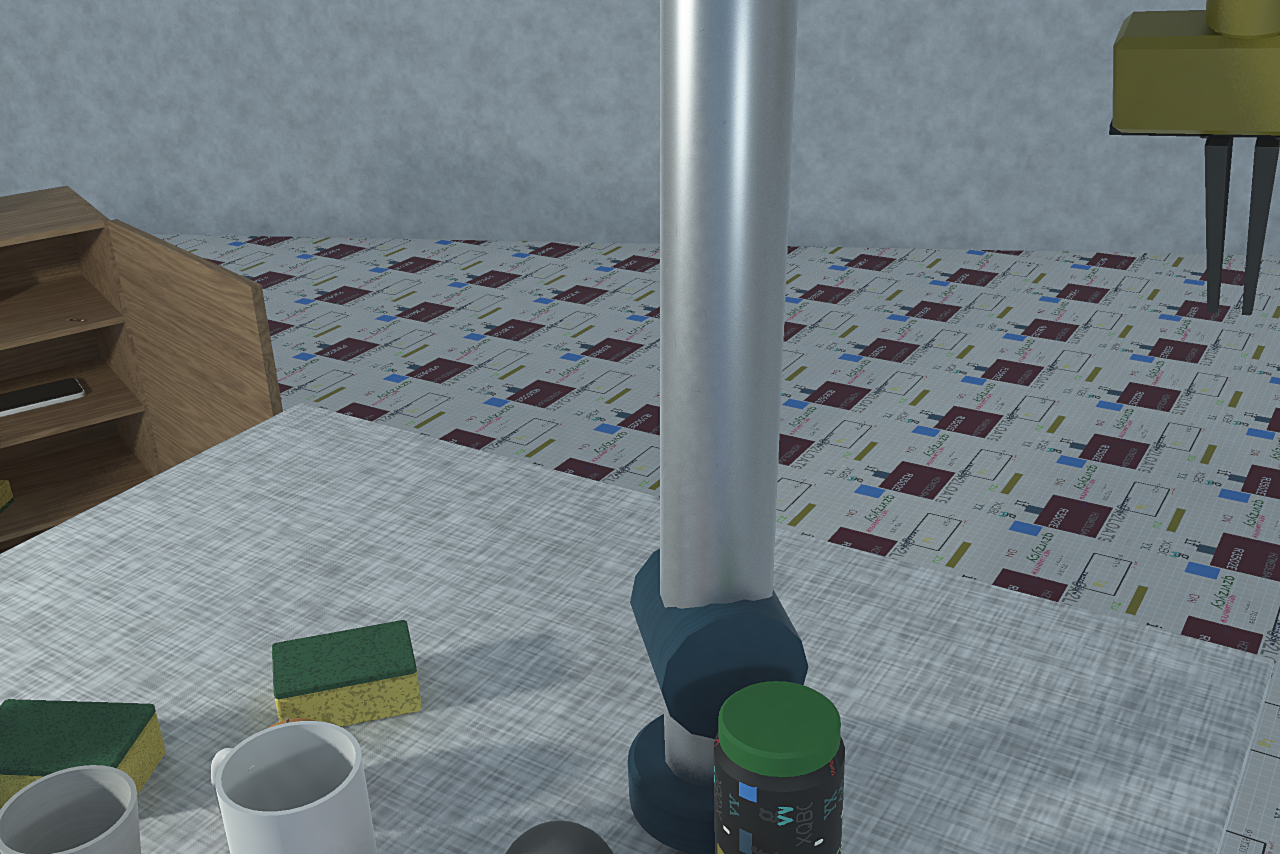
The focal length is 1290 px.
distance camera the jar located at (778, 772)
0.63 m

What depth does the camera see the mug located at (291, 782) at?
0.72 m

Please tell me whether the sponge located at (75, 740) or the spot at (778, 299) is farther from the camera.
the sponge located at (75, 740)

